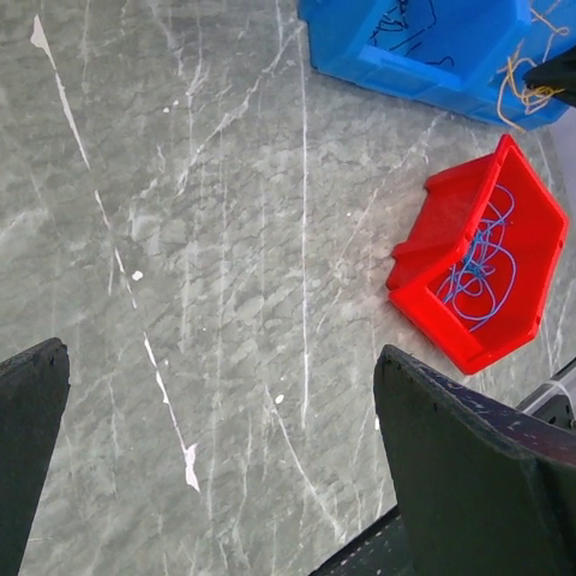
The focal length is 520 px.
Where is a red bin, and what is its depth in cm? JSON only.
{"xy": [474, 203], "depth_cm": 42.5}
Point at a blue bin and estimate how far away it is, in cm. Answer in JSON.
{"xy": [394, 35], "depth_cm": 49.9}
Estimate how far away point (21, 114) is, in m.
0.32
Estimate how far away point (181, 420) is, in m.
0.35
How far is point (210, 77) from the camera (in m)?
0.39
